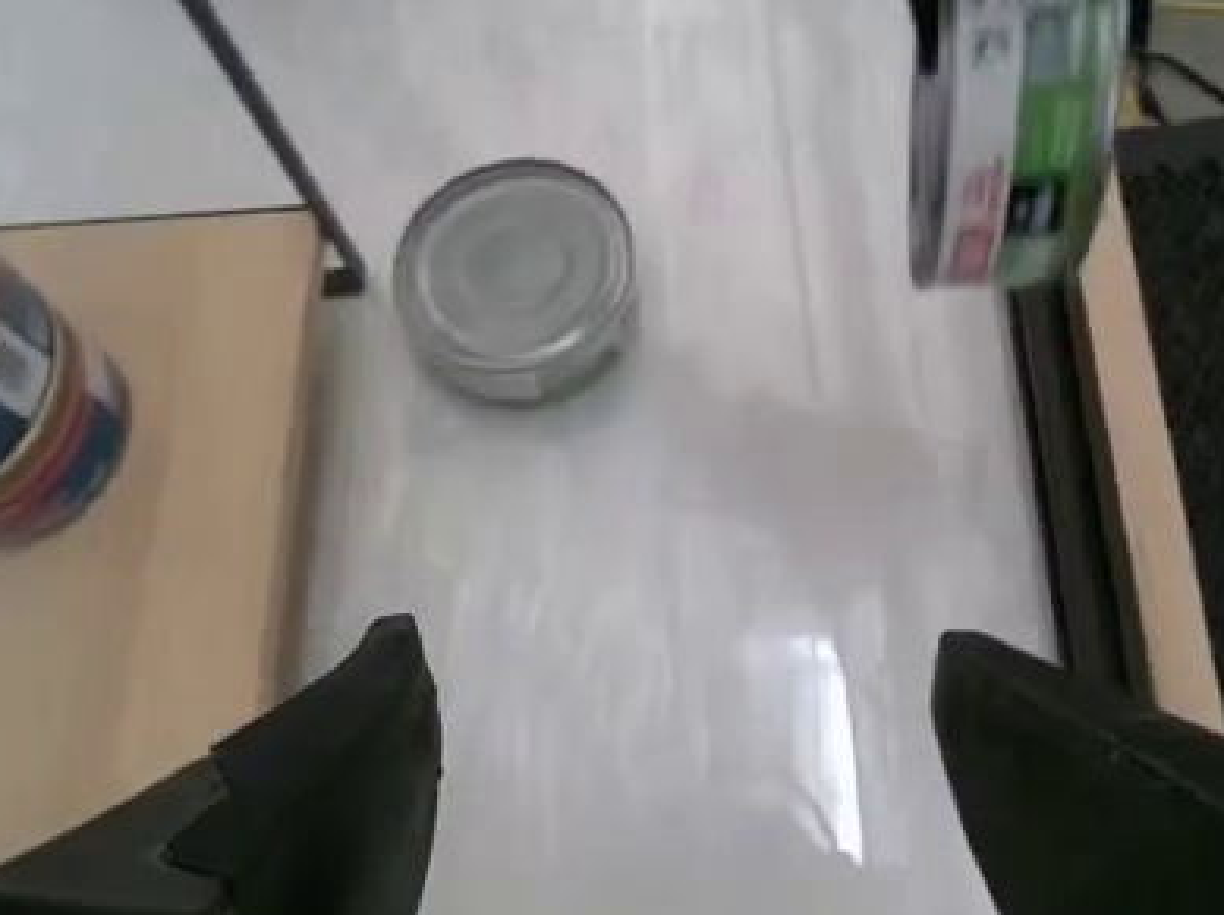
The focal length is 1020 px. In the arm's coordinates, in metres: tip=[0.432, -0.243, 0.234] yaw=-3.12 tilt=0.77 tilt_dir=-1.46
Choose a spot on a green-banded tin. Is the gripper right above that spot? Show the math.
Green-banded tin: pixel (1014, 99)
Spot straight below the gripper: (693, 838)
Gap right in the image ~ 0.065 m
Gap up in the image ~ 0.121 m
Image right, in the arm's axes = (cos(yaw), sin(yaw)) = (cos(-3.12), sin(-3.12)) = (-1.000, -0.022)
Image up, in the arm's axes = (-sin(yaw), cos(yaw)) = (0.022, -1.000)
Move = gap right * image right + gap up * image up = 0.065 * (-1.000, -0.022) + 0.121 * (0.022, -1.000) = (-0.062, -0.122) m
Target = tip + move = (0.432, -0.243) + (-0.062, -0.122) = (0.370, -0.365) m
Distance to move = sqrt((-0.062)**2 + (-0.122)**2) = 0.137 m
Lined up (within 0.02 m)? 0.137 >= 0.02, so no
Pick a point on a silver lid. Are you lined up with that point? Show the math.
Silver lid: pixel (517, 240)
Spot straight below the gripper: (693, 838)
Gap right in the image ~ -0.056 m
Gap up in the image ~ 0.197 m
Image right, in the arm's axes = (cos(yaw), sin(yaw)) = (cos(-3.12), sin(-3.12)) = (-1.000, -0.022)
Image up, in the arm's axes = (-sin(yaw), cos(yaw)) = (0.022, -1.000)
Move = gap right * image right + gap up * image up = -0.056 * (-1.000, -0.022) + 0.197 * (0.022, -1.000) = (0.060, -0.196) m
Target = tip + move = (0.432, -0.243) + (0.060, -0.196) = (0.492, -0.439) m
Distance to move = sqrt(0.060**2 + (-0.196)**2) = 0.205 m
Lined up (within 0.02 m)? 0.205 >= 0.02, so no
